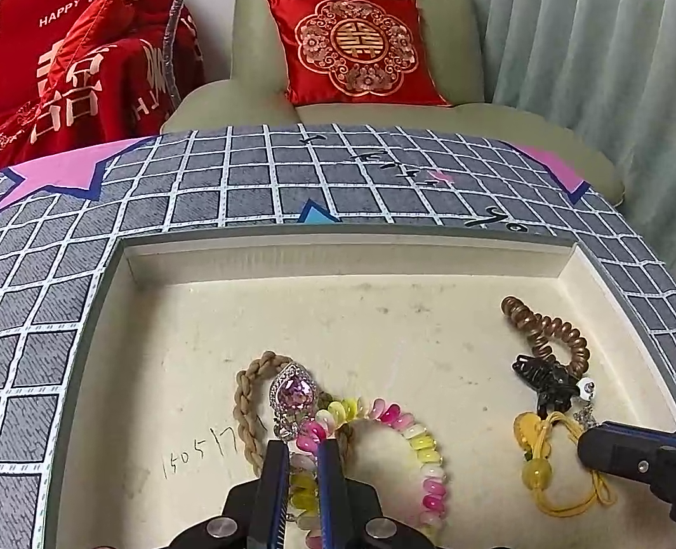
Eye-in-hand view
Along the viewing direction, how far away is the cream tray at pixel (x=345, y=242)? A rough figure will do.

8 in.

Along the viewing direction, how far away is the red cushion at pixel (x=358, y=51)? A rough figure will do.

34 in.

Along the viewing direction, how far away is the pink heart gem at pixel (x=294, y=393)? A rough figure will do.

5 in.

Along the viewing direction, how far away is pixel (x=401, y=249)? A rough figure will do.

9 in.

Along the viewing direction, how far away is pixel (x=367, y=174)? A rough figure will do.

13 in.

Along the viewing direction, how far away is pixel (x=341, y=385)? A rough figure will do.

7 in.

